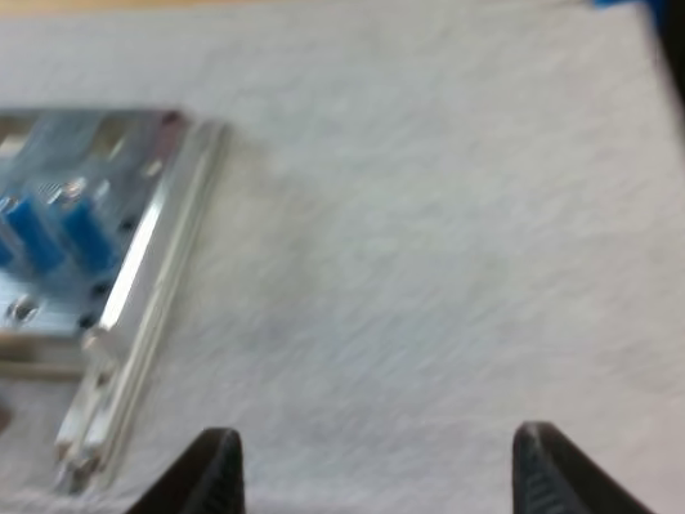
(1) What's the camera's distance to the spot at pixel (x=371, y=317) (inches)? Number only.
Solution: 18
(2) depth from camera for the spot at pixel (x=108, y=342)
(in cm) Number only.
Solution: 41
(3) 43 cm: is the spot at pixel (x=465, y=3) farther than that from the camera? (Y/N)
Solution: Y
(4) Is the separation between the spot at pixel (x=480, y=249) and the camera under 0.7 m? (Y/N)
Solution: Y
